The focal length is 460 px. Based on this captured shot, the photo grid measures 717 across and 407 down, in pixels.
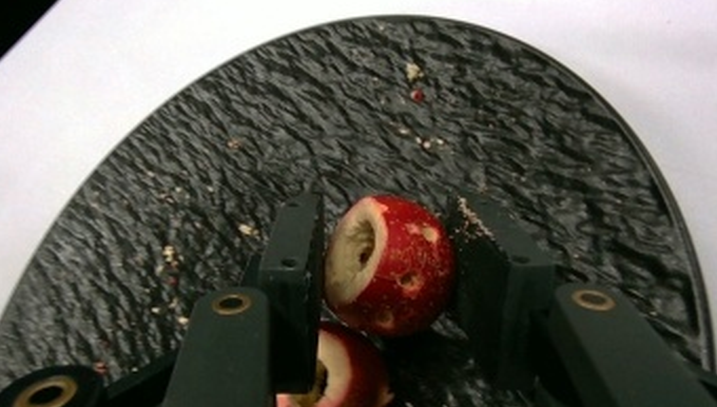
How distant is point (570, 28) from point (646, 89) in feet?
0.120

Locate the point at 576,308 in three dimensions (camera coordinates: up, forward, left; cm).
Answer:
(-1.5, 6.4, -3.0)

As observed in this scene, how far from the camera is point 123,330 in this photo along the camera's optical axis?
0.153 metres

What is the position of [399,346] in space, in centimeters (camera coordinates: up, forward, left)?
(-3.4, 11.0, -1.0)

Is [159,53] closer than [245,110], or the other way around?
[245,110]

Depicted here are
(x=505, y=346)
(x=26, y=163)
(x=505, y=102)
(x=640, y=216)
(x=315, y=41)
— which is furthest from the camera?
(x=26, y=163)

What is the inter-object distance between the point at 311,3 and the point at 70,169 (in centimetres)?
15.8

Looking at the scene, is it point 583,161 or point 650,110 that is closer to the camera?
point 583,161

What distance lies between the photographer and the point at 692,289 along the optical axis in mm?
82

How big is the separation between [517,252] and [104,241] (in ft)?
0.521

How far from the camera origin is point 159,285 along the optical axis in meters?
0.157

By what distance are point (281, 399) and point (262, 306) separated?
44 millimetres

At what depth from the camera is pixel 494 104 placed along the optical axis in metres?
0.126

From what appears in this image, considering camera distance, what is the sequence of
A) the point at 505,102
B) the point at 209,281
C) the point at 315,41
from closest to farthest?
the point at 505,102 < the point at 209,281 < the point at 315,41

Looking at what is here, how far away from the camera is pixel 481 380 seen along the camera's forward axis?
0.098 meters

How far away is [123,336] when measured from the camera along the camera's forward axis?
0.497 ft

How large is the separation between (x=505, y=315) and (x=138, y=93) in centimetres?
25.4

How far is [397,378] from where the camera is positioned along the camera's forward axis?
0.350ft

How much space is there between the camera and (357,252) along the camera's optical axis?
0.089m

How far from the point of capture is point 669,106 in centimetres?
12.7

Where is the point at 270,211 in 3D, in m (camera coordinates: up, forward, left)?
(-0.003, 0.153, 0.029)

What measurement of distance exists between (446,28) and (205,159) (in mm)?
99

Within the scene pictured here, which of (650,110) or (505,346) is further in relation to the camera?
(650,110)
